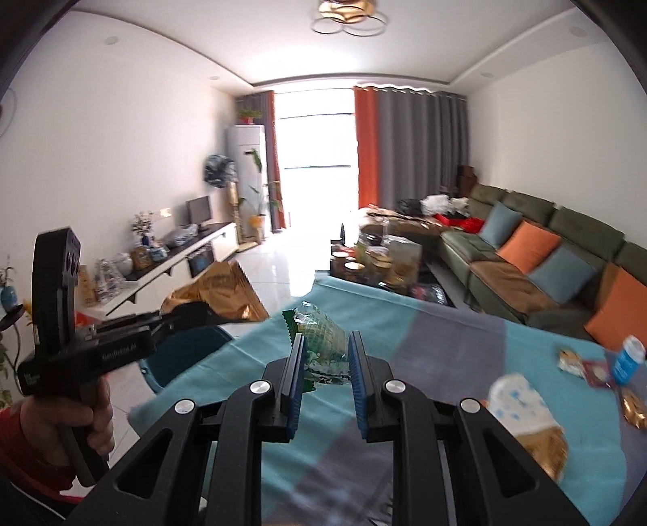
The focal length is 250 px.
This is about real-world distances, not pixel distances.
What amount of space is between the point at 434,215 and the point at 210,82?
10.967 ft

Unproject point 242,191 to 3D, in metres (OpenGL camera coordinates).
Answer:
(-1.146, 1.220, -3.147)

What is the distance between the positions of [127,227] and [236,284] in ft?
6.814

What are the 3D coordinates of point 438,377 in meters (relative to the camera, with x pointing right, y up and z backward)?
(0.147, -0.127, -0.281)

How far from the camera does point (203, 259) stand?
2.188 m

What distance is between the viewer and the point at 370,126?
3065 mm

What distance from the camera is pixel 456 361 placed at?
30.2 centimetres

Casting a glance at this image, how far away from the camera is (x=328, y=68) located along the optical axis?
7.689ft

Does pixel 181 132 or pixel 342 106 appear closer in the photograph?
pixel 181 132

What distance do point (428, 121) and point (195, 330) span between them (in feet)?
12.805

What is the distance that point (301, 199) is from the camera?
3.919 metres

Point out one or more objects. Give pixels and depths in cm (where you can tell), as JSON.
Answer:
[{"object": "green sectional sofa", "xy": [585, 233]}, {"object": "clear green wrapper", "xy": [322, 344]}, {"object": "bright window", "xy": [313, 134]}, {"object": "TV console", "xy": [178, 263], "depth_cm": 182.6}]

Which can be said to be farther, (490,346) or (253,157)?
(253,157)

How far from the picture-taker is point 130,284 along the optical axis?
133.5 centimetres

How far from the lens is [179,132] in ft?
6.583

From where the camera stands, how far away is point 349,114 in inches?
125.95

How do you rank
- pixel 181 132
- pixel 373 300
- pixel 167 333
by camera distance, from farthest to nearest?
pixel 181 132, pixel 373 300, pixel 167 333

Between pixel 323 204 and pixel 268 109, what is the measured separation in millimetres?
1818
